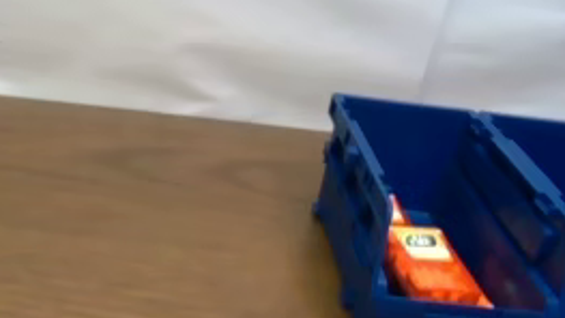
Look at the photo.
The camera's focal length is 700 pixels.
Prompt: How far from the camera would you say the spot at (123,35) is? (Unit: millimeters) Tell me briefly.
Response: Depth: 574 mm.

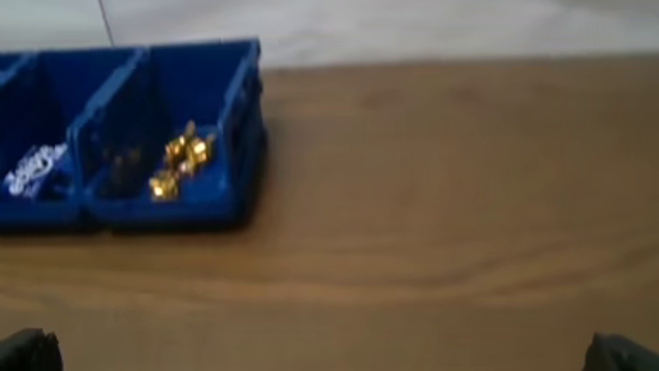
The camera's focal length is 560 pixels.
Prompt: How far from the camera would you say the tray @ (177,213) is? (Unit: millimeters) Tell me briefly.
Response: Depth: 361 mm.

